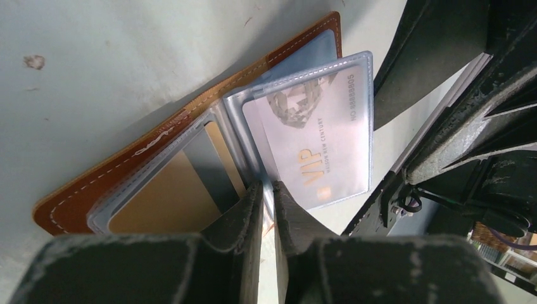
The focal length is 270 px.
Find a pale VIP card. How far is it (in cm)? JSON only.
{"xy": [308, 120], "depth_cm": 12.1}
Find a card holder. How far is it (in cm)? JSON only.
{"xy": [62, 209], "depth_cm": 8.3}
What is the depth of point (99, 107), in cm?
8.5
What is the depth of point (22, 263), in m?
0.085
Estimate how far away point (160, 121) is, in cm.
10.1
